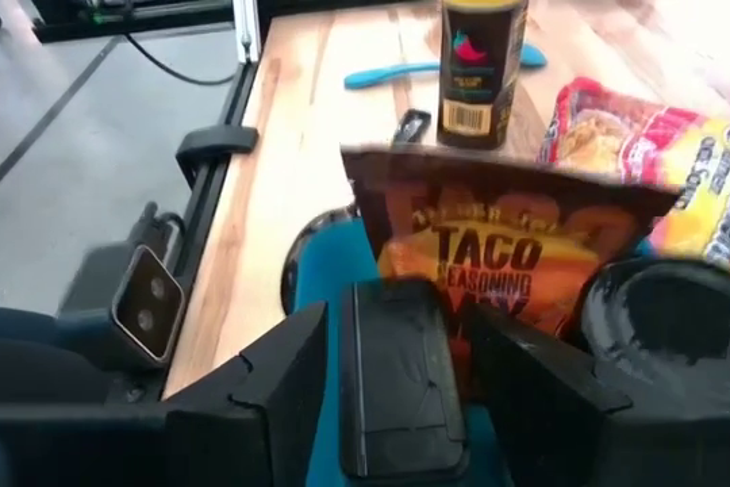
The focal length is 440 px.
[request] Distance, please: fingertips to the brown taco seasoning packet at (506, 229).
[reply] Approximately 3.8 centimetres.
[request] From fingertips to the light-blue utensil at (368, 79), what's the distance?
[reply] It measures 31.5 centimetres.
